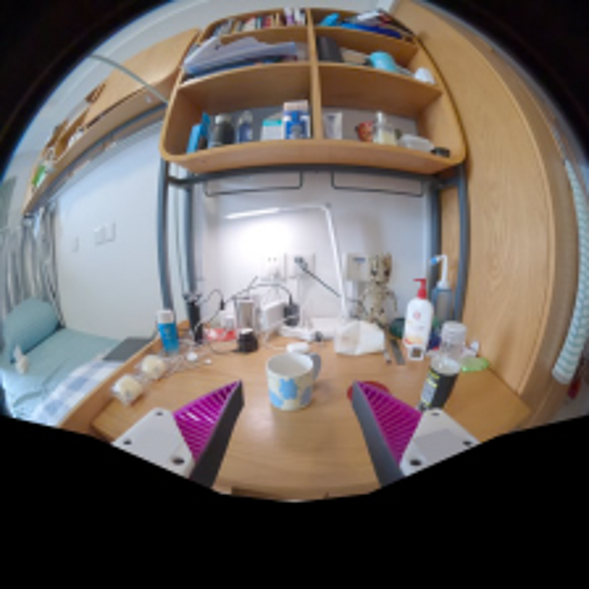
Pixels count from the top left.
- Check whether the cup measures more than 30 mm from side to side. Answer yes or no.
= yes
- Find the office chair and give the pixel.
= office chair not found
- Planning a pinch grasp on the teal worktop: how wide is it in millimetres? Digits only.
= no teal worktop in view
